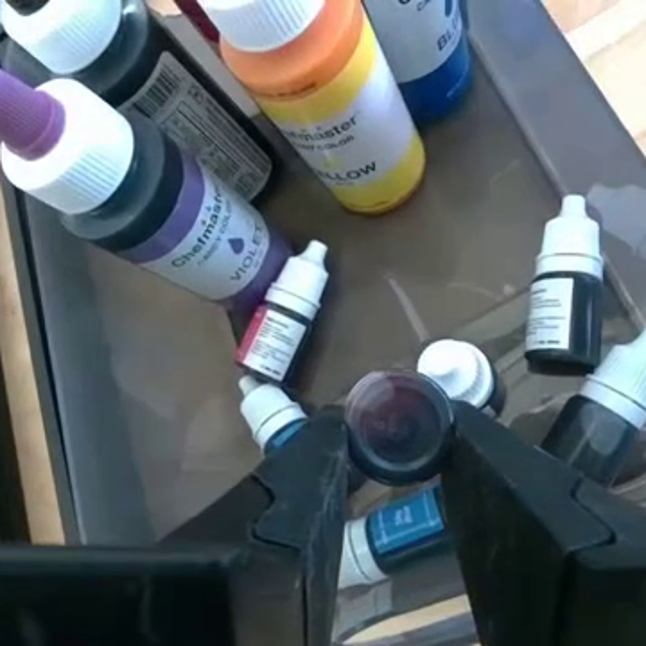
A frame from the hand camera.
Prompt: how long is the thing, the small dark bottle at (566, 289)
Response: 5cm

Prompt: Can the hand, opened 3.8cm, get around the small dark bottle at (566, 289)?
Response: yes

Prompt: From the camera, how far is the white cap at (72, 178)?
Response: 13cm

